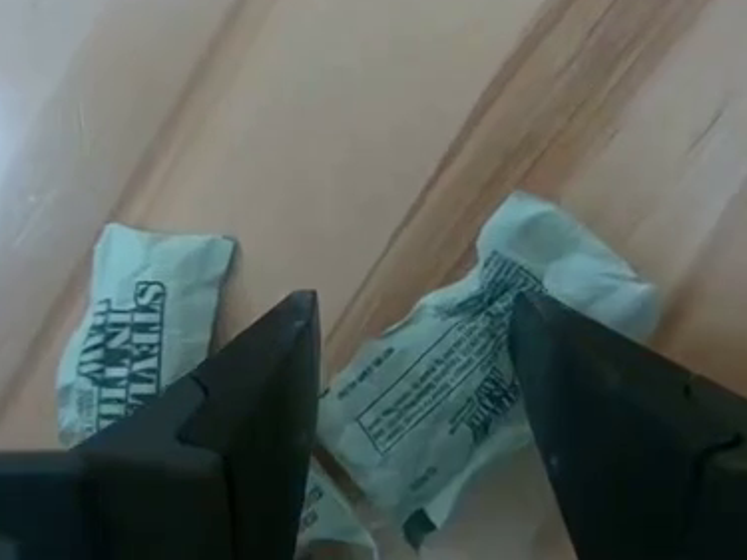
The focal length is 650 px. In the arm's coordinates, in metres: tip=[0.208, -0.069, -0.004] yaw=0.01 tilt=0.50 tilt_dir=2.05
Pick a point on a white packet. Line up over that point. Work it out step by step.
White packet: pixel (421, 417)
Spot straight below the gripper: (423, 319)
Offset right in the picture ≈ -0.001 m
Offset up in the picture ≈ -0.016 m
Picture right, in the arm's axes = (cos(yaw), sin(yaw)) = (cos(0.01), sin(0.01)) = (1.000, 0.010)
Picture up, in the arm's axes = (-sin(yaw), cos(yaw)) = (-0.010, 1.000)
Move = offset right × picture right + offset up × picture up = -0.001 × (1.000, 0.010) + (-0.016) × (-0.010, 1.000) = (-0.001, -0.016) m
Target = tip + move = (0.208, -0.069) + (-0.001, -0.016) = (0.207, -0.085) m
Length of the move = √((-0.001)² + (-0.016)²) = 0.016 m
Already lined up (within 0.02 m)? 0.016 < 0.02, so yes
